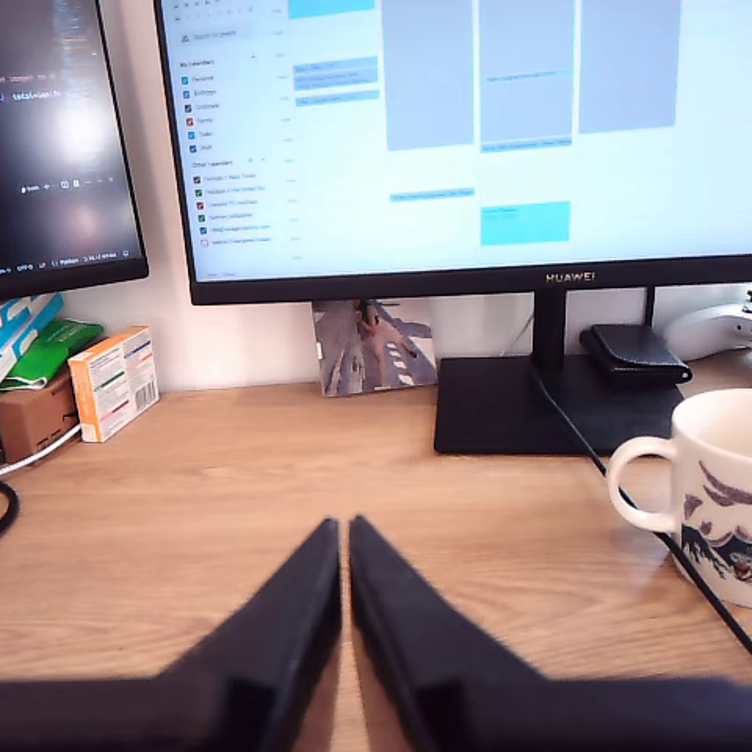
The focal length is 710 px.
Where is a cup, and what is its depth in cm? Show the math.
Pixel: (733, 494)
Edge pixels: (707, 392), (707, 585)
Apparent span = 585 − 392 = 193 px
Physical span ≈ 9.6 cm
Distance from the camera = focal length × physical span / apparent span = 710 × 9.6 / 193 = 35.3 cm
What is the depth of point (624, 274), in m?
0.495
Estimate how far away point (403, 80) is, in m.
0.474
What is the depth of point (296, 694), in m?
0.085
